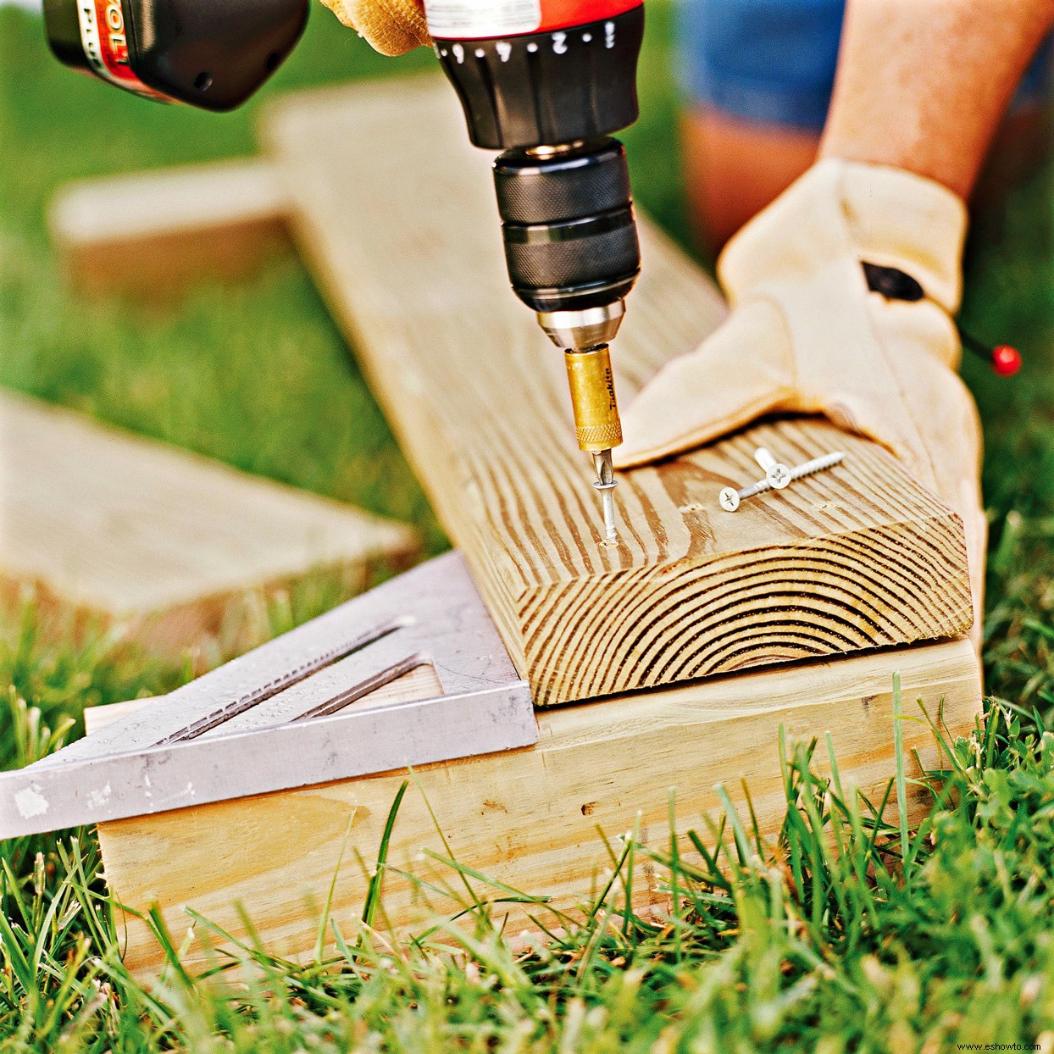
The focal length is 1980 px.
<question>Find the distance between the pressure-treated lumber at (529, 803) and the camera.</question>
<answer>24.5 inches</answer>
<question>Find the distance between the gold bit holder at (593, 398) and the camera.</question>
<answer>23.8 inches</answer>
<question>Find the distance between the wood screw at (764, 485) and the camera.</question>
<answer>25.8 inches</answer>
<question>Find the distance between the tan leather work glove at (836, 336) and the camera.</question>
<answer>27.9 inches</answer>
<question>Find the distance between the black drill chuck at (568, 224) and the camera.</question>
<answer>22.8 inches</answer>
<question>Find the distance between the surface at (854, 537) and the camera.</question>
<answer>24.1 inches</answer>
